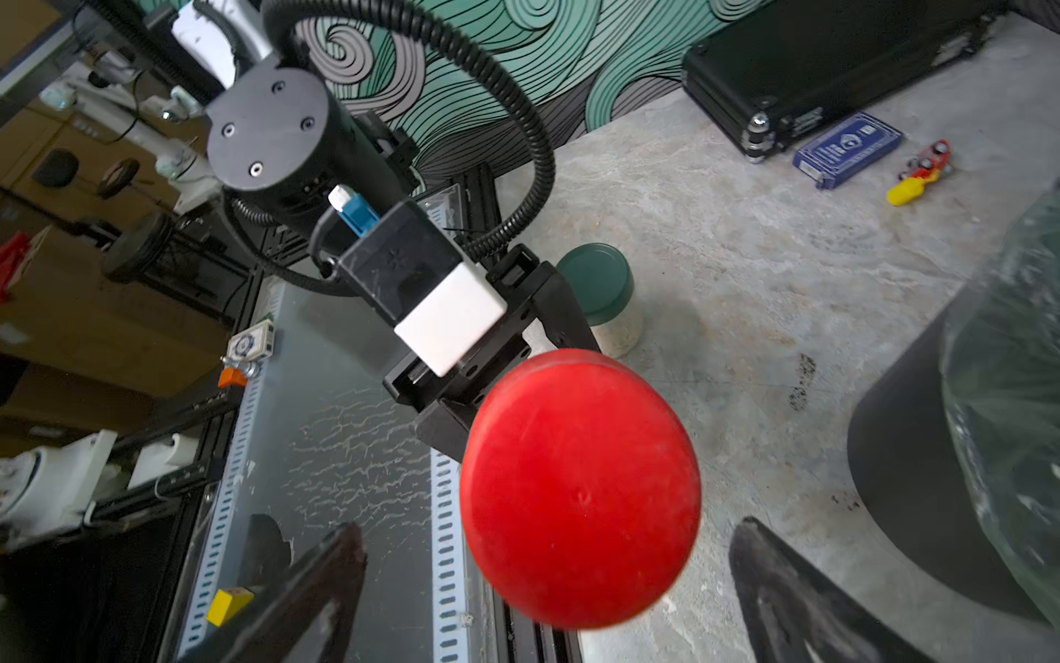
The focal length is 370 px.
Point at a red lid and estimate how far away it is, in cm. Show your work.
Position in the image: (579, 473)
Endpoints: (460, 489), (700, 489)
Size in the image = 700 - 460 = 240 px
Physical size ≈ 5.7 cm
Distance = focal length · physical size / size in the image = 370 · 5.7 / 240 = 8.8 cm
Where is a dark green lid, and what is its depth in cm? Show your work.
Position in the image: (594, 268)
Endpoints: (581, 245), (619, 313)
Size in the image = √((619 - 581)² + (313 - 245)²) = 78 px
Physical size ≈ 7.9 cm
Distance = focal length · physical size / size in the image = 370 · 7.9 / 78 = 37.5 cm
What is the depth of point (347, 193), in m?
0.126
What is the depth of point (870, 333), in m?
0.366
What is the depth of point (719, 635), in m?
0.308
